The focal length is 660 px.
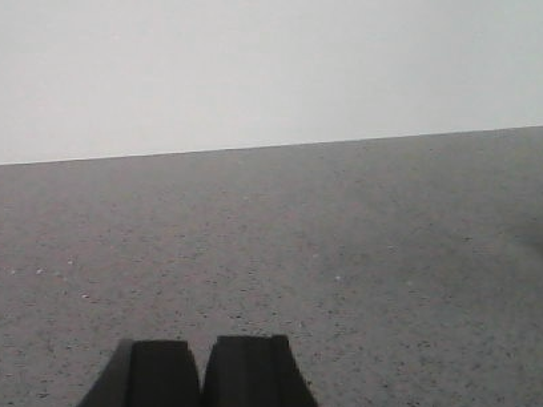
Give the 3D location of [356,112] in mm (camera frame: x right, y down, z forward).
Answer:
(89, -97, 718)

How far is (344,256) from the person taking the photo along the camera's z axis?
45.0 cm

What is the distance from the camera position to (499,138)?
2.341 ft

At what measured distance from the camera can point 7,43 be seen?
2.034 ft

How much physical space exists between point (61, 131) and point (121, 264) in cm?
27.8

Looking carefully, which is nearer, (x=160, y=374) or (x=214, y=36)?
(x=160, y=374)

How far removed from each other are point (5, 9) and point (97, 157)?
0.167 metres

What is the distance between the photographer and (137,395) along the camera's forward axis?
0.092 metres

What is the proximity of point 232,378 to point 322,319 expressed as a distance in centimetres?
27.9

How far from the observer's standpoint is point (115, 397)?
0.091 metres

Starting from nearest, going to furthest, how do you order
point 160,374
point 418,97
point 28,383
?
point 160,374, point 28,383, point 418,97

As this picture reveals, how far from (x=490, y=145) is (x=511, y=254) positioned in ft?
0.861

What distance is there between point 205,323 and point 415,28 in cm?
45.5

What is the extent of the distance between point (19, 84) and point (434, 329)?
1.544ft

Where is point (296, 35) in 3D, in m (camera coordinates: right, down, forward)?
(0.024, -0.170, 0.677)

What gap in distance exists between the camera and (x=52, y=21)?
2.043 feet

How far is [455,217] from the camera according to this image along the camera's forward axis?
1.686 feet

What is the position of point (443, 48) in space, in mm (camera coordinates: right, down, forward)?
(177, -161, 713)

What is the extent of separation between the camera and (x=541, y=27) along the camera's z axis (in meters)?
0.727

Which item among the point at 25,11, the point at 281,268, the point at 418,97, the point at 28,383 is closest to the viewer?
the point at 28,383

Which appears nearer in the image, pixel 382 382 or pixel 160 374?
pixel 160 374

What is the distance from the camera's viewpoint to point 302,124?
0.711 m

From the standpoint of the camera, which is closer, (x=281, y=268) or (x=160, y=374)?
(x=160, y=374)
